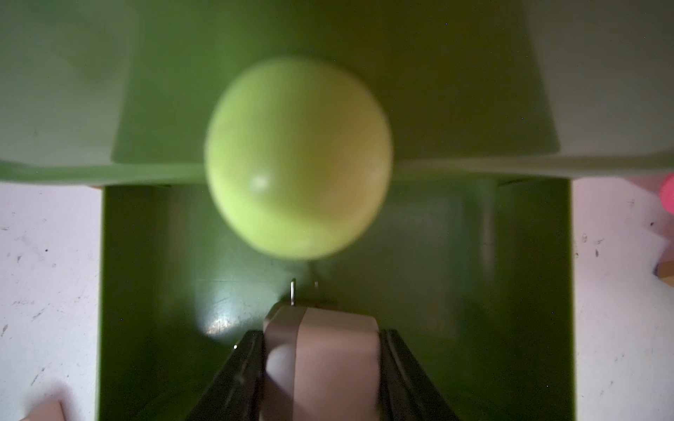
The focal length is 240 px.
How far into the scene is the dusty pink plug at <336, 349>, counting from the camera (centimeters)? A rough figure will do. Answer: About 8 cm.
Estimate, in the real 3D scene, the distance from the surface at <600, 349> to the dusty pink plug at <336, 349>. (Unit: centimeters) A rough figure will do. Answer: 26 cm or so.
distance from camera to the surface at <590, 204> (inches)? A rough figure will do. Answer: I'd say 8 in.
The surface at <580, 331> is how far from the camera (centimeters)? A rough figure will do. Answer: Estimated at 20 cm.
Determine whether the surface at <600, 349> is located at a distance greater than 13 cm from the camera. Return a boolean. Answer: True
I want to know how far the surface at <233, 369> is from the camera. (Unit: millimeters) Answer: Around 72 mm.
